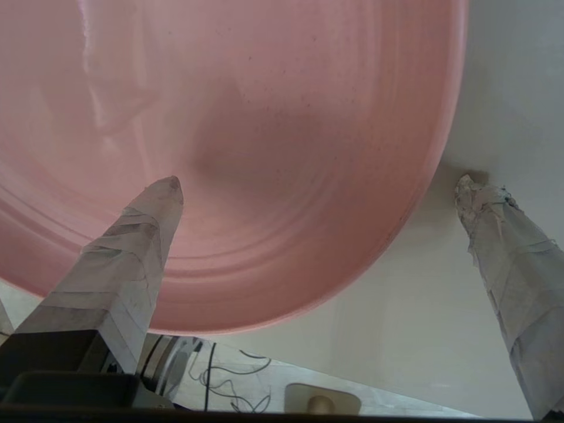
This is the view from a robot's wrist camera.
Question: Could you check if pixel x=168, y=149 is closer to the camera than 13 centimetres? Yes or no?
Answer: no

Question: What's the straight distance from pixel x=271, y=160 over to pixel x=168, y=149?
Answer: roughly 5.5 centimetres

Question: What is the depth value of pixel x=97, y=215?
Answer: roughly 19.4 centimetres

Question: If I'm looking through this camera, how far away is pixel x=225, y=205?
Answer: roughly 18.1 centimetres

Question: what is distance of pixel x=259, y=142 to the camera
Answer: roughly 17.0 centimetres

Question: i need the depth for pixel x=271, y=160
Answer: roughly 16.4 centimetres

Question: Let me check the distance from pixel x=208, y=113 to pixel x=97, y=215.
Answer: roughly 7.9 centimetres

